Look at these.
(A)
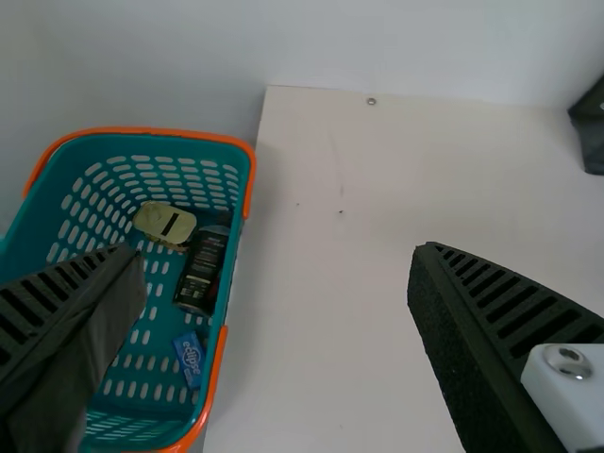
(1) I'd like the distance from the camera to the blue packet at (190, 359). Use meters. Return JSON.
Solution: {"result_m": 0.520}
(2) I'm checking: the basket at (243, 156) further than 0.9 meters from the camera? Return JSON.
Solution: {"result": false}
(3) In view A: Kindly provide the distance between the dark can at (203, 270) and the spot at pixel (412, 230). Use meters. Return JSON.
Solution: {"result_m": 0.300}
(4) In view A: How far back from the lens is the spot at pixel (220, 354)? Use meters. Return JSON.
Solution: {"result_m": 0.355}
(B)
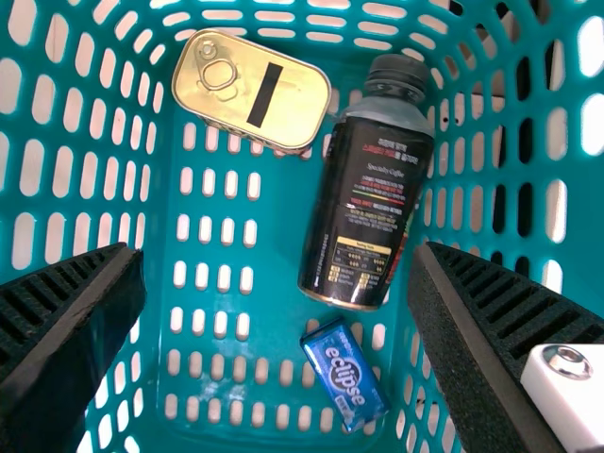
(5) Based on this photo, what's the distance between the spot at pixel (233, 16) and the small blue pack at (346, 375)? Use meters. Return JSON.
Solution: {"result_m": 0.264}
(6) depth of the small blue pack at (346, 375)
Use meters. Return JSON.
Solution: {"result_m": 0.273}
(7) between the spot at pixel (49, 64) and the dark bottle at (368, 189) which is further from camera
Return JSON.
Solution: {"result": "dark bottle at (368, 189)"}
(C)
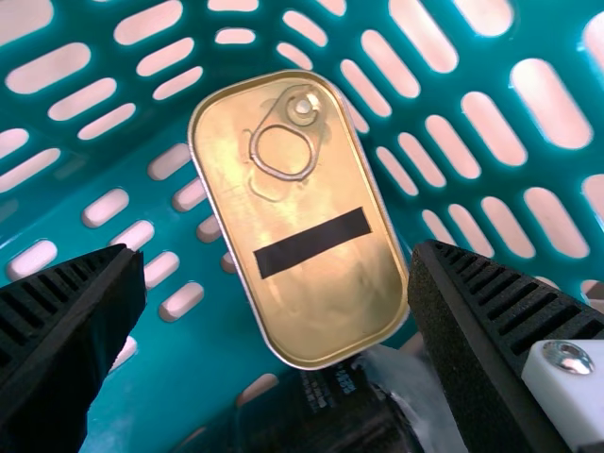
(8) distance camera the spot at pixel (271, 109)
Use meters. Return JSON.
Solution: {"result_m": 0.128}
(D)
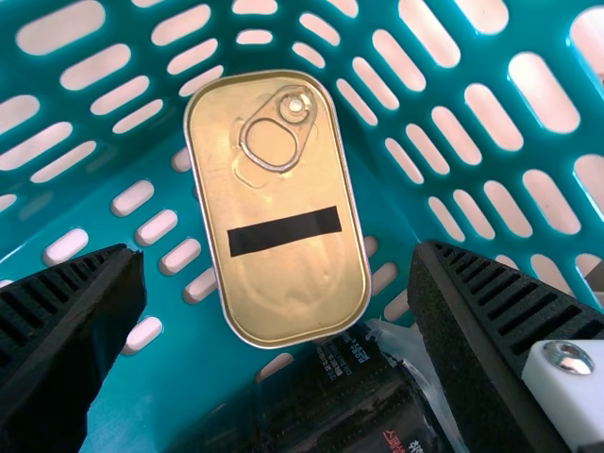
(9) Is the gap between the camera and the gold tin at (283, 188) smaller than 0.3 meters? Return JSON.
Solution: {"result": true}
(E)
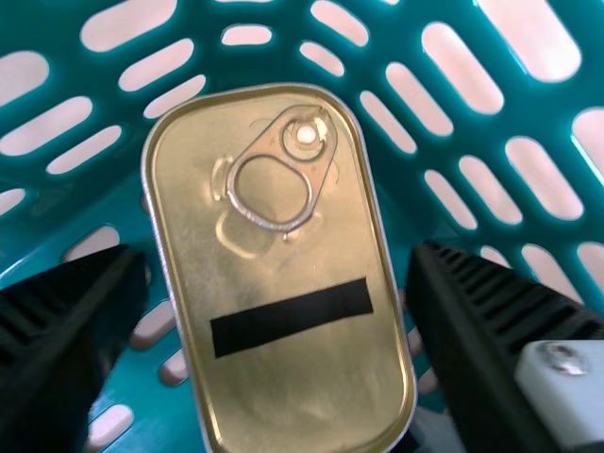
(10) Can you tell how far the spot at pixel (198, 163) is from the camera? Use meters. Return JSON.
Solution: {"result_m": 0.093}
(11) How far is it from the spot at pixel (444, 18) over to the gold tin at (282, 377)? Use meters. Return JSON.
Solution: {"result_m": 0.094}
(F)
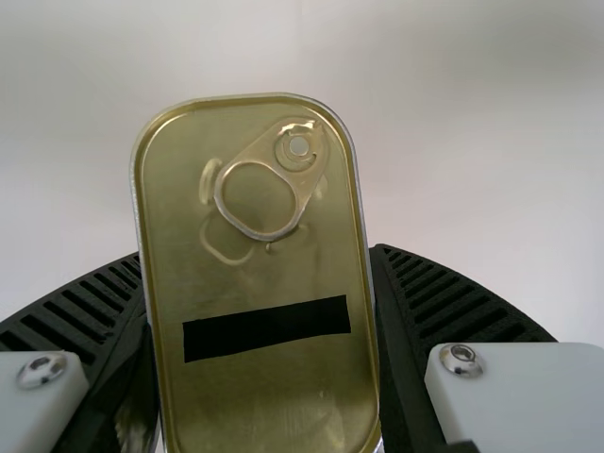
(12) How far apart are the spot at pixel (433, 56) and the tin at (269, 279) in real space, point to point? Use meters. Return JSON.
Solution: {"result_m": 0.282}
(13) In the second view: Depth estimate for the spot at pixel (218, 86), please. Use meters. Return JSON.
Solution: {"result_m": 0.241}
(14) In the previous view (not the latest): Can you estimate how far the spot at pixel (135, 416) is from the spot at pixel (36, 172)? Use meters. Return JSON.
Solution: {"result_m": 0.094}
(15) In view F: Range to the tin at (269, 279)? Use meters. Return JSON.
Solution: {"result_m": 0.094}
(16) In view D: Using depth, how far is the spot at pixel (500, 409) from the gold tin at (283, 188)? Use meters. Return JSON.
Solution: {"result_m": 0.098}
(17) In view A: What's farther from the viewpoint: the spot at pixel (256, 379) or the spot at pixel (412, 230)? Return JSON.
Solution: {"result": "spot at pixel (412, 230)"}
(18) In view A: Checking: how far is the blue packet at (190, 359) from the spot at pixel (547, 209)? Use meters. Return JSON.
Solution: {"result_m": 0.541}
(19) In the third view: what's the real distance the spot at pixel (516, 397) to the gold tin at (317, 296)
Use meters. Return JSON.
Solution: {"result_m": 0.075}
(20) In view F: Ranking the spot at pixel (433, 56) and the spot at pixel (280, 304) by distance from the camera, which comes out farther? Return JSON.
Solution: {"result": "spot at pixel (433, 56)"}
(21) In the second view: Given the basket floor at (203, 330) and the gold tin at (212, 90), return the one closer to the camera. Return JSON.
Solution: {"result": "gold tin"}
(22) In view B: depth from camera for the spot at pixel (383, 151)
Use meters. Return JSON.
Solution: {"result_m": 0.223}
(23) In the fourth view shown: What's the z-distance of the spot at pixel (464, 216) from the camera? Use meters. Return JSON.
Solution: {"result_m": 0.160}
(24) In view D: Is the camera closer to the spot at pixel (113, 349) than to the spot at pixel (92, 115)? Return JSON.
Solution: {"result": true}
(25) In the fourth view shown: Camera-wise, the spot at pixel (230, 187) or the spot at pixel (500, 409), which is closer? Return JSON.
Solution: {"result": "spot at pixel (500, 409)"}
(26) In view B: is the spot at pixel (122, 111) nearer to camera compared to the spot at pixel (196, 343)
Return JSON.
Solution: {"result": true}
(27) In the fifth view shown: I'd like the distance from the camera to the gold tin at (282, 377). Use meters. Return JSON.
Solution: {"result_m": 0.096}
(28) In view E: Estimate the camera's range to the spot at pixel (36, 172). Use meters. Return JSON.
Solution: {"result_m": 0.098}
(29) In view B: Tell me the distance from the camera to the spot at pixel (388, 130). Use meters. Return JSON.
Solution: {"result_m": 0.223}
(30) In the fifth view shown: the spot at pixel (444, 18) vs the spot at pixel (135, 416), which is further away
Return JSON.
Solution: {"result": "spot at pixel (135, 416)"}
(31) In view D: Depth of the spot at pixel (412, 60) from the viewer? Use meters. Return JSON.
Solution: {"result_m": 0.125}
